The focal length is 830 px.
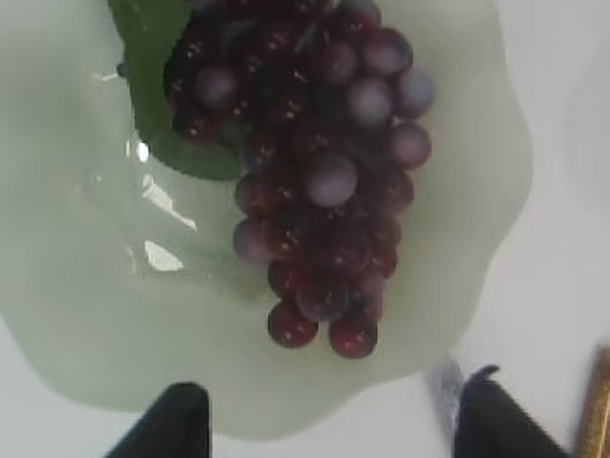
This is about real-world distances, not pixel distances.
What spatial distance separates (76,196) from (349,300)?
123 mm

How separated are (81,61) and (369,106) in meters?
0.121

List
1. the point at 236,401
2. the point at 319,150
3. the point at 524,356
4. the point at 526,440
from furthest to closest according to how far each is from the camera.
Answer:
the point at 524,356 > the point at 236,401 > the point at 319,150 > the point at 526,440

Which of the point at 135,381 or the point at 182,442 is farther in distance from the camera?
the point at 135,381

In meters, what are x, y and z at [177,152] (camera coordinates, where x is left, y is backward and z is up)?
(0.050, -0.325, 0.030)

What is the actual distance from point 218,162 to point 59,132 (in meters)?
0.064

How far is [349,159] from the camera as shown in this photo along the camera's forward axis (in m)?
0.286

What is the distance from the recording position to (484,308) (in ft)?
1.197

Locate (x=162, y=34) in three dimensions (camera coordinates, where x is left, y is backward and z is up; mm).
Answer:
(48, -281, 66)

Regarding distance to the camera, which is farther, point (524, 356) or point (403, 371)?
point (524, 356)

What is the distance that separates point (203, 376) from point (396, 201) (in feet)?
0.316

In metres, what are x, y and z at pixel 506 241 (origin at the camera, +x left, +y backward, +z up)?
(-0.089, -0.366, -0.006)

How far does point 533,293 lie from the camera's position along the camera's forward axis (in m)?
0.368

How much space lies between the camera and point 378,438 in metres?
0.360

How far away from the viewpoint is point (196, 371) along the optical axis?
1.014 feet

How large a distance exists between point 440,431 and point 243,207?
0.141 m

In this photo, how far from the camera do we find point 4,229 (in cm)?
30.6

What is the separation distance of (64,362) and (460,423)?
21.3 centimetres

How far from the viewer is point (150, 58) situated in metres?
0.286

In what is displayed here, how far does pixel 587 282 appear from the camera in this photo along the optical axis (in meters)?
0.370

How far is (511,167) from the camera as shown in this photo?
0.310 m

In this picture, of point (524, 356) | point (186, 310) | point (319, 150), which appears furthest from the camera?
point (524, 356)

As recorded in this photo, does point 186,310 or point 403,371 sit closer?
point 403,371
